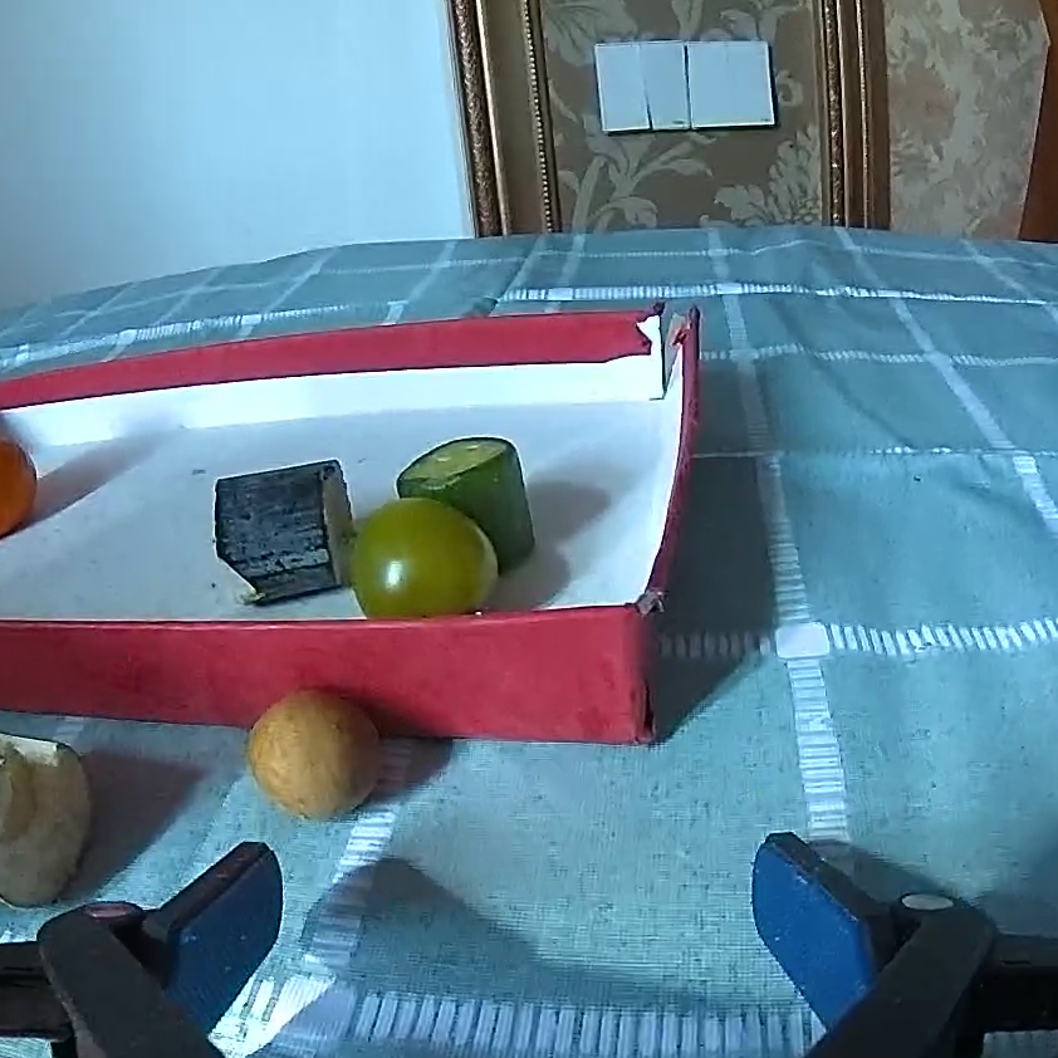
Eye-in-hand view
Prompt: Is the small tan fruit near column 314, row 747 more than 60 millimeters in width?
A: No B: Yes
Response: A

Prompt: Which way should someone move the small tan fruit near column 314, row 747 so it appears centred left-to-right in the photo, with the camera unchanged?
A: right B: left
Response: A

